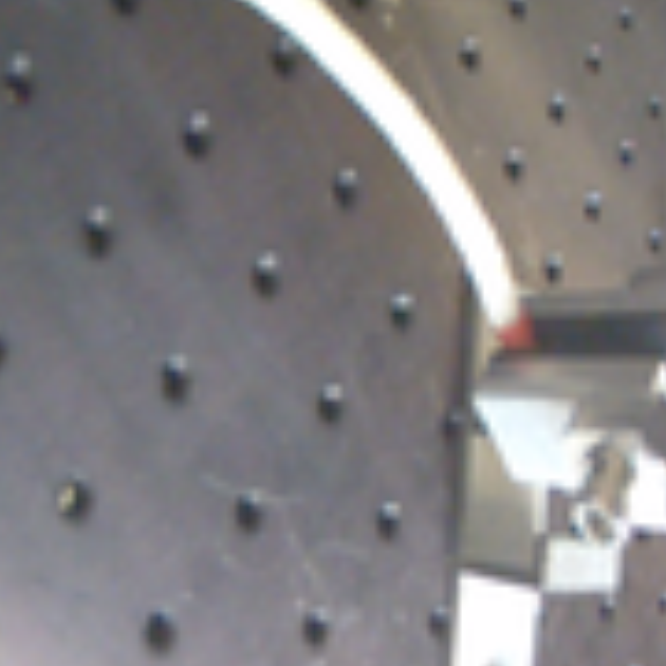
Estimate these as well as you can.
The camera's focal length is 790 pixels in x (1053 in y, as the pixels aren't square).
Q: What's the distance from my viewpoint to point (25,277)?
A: It's 0.116 m away.
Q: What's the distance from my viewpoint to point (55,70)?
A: It's 0.120 m away.
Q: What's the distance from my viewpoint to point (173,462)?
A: It's 0.130 m away.
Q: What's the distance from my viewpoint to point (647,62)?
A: It's 0.221 m away.
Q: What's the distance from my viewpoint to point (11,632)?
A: It's 0.112 m away.
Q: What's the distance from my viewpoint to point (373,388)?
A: It's 0.154 m away.
